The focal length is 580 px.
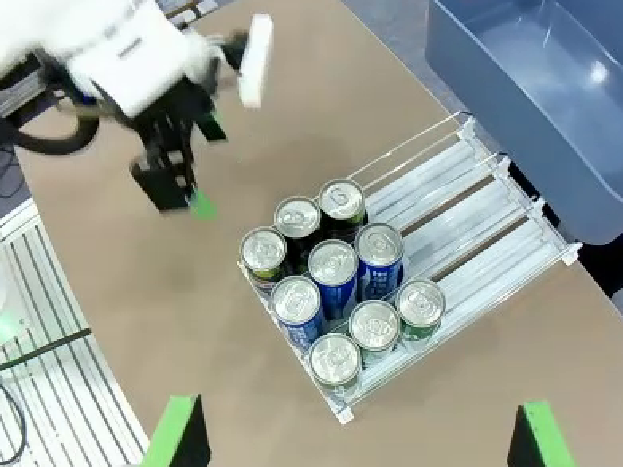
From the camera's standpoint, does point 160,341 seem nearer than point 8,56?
No

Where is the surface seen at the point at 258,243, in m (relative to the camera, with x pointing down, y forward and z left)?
(0.010, 0.629, 0.058)

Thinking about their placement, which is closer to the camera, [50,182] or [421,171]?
[421,171]

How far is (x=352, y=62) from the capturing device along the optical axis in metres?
0.873

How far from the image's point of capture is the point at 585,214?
45.3 centimetres

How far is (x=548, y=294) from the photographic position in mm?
701

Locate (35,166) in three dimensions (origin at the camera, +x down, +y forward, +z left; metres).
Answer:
(-0.109, 0.851, 0.444)

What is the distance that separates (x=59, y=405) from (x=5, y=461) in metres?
0.142

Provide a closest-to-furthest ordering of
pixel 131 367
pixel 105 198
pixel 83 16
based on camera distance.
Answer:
pixel 83 16, pixel 131 367, pixel 105 198

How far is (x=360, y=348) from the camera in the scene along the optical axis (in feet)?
1.845

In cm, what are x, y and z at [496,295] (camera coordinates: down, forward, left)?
(7.9, 70.5, -23.5)

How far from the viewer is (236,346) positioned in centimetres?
71.3

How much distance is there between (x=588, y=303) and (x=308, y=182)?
1.363 feet

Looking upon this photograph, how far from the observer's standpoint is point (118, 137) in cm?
85.6

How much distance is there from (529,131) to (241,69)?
0.799 ft

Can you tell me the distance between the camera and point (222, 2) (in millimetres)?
2141

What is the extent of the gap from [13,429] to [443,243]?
0.736 meters

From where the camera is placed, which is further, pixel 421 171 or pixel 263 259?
pixel 421 171

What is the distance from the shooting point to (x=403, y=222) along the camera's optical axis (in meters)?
0.751

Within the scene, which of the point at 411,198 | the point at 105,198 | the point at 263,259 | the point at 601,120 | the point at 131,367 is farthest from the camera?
the point at 105,198

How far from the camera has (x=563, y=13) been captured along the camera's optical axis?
55.3 centimetres

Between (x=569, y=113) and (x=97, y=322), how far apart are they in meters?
0.635

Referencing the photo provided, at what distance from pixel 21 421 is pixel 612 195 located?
2.916ft
